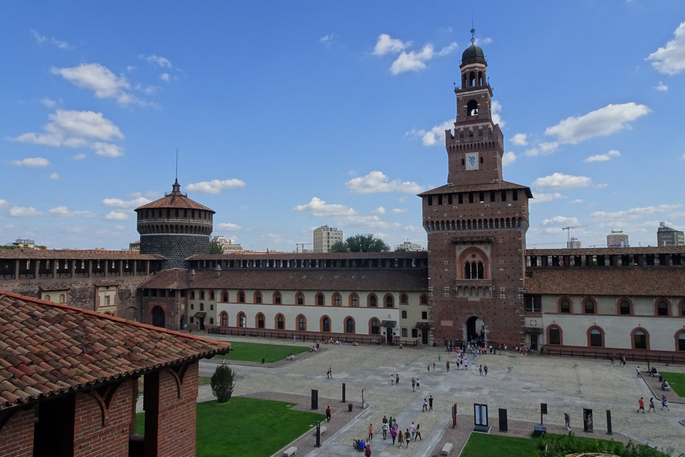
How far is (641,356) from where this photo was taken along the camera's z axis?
42219mm

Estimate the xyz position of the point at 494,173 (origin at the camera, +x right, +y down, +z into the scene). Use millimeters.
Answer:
(17884, -6457, 52094)

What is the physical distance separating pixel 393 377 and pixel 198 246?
41.2m

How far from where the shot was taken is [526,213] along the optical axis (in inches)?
1911

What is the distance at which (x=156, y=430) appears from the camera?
8.95 meters

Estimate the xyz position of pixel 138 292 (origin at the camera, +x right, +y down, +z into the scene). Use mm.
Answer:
(-27543, 8652, 59562)

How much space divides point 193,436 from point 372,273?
4662 centimetres

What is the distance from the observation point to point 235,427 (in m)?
25.4

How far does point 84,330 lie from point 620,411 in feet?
101

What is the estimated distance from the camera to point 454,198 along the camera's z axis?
50.4 m

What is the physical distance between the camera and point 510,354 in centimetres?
4503

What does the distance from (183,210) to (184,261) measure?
7596 mm

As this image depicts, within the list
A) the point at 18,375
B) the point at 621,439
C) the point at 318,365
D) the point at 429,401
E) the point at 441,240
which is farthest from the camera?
the point at 441,240

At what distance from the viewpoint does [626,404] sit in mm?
29016

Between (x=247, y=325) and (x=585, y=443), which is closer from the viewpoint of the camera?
(x=585, y=443)

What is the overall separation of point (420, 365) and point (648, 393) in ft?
56.8

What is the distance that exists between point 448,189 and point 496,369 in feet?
69.2

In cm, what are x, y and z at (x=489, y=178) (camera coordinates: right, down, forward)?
(1744, -587, 5228)

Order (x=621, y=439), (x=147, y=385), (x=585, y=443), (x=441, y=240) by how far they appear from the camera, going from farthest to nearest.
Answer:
(x=441, y=240)
(x=621, y=439)
(x=585, y=443)
(x=147, y=385)

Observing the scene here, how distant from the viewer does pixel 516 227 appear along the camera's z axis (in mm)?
47656

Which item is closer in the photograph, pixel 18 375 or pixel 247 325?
pixel 18 375

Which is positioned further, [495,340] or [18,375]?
[495,340]

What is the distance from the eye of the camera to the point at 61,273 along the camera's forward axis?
4947 centimetres
